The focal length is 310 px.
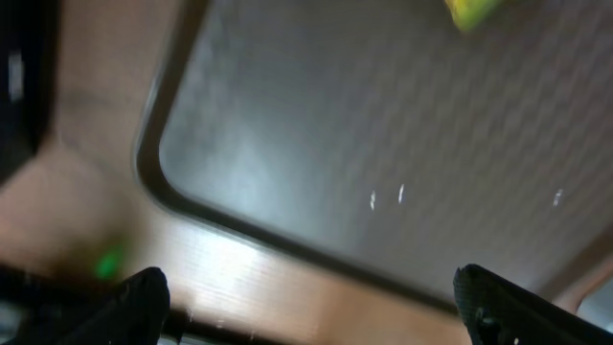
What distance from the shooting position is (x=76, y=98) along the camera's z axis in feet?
0.688

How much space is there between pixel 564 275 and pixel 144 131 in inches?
16.07

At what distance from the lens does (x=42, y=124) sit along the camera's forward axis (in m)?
0.216

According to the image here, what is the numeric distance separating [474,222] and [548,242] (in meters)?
0.083

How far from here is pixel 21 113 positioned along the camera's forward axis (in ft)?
0.653

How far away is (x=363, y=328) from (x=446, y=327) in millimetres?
93

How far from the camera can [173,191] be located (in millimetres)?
246

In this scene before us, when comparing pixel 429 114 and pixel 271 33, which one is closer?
pixel 271 33

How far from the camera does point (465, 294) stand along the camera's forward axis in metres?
0.088

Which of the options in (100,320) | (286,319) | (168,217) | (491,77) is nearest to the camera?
(100,320)

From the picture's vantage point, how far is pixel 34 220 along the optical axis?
252 millimetres

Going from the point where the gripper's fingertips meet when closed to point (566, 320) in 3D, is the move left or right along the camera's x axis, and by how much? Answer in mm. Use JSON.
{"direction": "right", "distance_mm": 52}

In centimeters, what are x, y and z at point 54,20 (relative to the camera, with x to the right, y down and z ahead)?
(-15.6, -9.3, 18.8)

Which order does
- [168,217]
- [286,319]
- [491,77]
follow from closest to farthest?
[491,77]
[168,217]
[286,319]

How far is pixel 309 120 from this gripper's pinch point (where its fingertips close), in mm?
149

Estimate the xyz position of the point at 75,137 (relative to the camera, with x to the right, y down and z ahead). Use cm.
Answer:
(-16.8, -2.6, 22.2)

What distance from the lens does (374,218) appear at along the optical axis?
0.877ft

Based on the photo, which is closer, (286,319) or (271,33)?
(271,33)

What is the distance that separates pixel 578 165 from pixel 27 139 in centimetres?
41.9

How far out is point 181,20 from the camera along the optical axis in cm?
19.3

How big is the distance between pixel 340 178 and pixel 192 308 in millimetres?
200

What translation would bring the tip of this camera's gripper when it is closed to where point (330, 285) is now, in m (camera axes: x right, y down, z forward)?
(0.023, 0.075, 0.207)

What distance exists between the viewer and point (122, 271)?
281 millimetres

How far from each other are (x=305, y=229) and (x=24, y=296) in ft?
0.828

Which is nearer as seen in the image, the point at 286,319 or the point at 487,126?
the point at 487,126

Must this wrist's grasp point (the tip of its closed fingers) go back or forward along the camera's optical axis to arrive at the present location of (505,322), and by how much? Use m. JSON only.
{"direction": "back", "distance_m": 0.026}

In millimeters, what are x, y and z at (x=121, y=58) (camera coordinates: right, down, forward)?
(-122, -74, 200)
